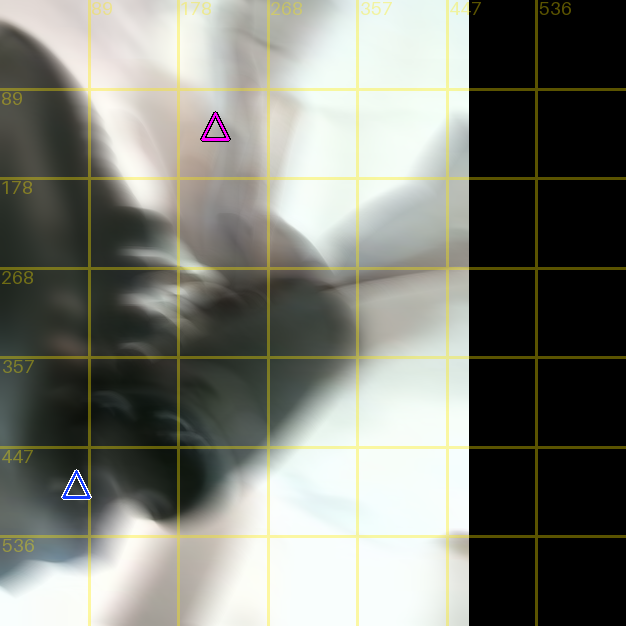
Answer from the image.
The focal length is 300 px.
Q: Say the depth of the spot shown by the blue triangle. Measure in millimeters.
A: Around 47 mm
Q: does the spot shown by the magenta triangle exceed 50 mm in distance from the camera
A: Yes
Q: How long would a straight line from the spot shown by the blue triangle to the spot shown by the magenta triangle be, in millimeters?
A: Around 105 mm
